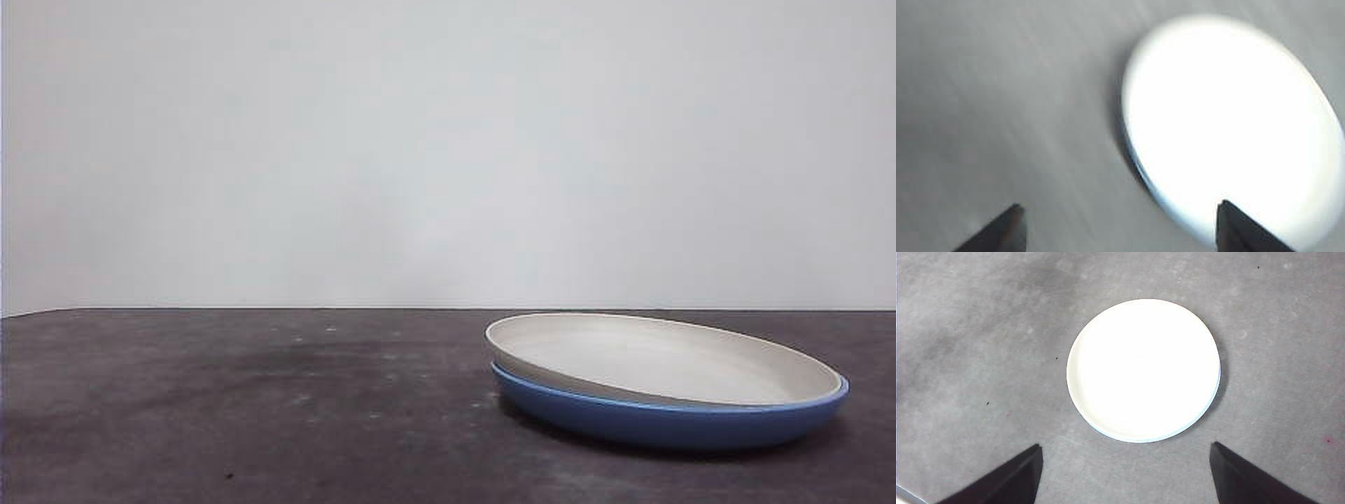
**Question:** Where is the white plate near 1237,129 left-right relative to the gripper fingers, and how far? Measure in inches.
**Answer:** right: 4.0in

**Question:** if the hand moves 25in straight ahead, does it still fall short of the white plate near 1237,129
Yes or no?
**Answer:** no

